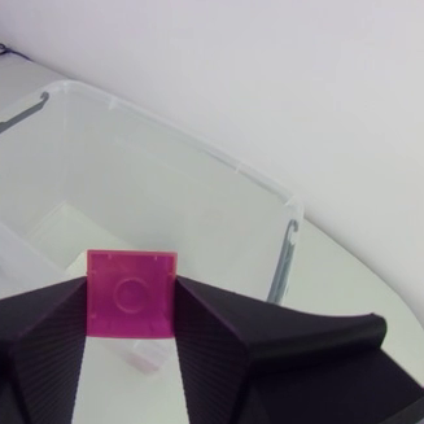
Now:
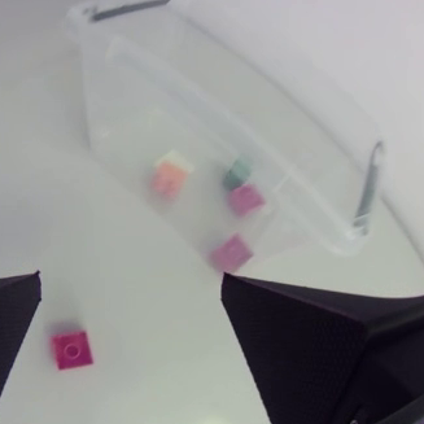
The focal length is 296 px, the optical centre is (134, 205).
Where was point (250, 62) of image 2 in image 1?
[140, 154]
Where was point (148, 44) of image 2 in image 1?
[34, 153]
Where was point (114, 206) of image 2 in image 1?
hidden
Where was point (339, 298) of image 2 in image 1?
on the gripper
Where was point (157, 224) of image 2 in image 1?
hidden
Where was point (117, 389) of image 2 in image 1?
out of view
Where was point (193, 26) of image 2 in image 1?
[79, 122]
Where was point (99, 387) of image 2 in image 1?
out of view
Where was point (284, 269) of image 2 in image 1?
hidden
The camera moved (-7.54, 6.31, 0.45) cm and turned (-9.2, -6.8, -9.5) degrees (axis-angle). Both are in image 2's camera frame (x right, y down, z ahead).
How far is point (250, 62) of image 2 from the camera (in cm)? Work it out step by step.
In image 1: (140, 154)
Lens distortion: too large to triangulate
Depth by eye: about 28.4 cm
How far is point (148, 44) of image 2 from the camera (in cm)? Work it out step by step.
In image 1: (34, 153)
Lens distortion: too large to triangulate
Depth by eye: about 30.5 cm
